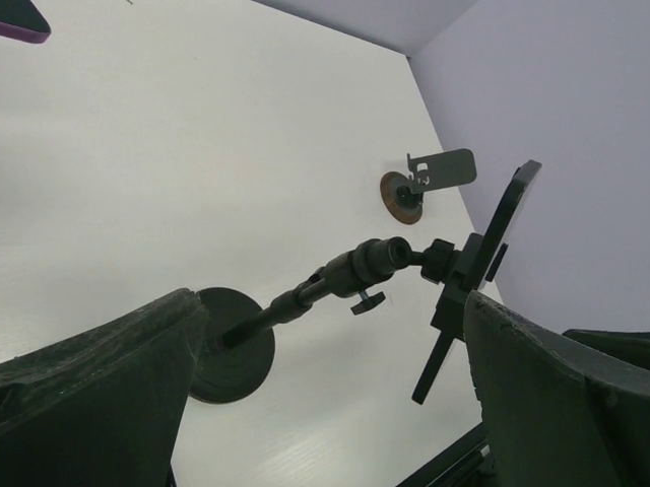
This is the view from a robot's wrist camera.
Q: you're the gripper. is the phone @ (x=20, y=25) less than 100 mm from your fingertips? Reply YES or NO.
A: NO
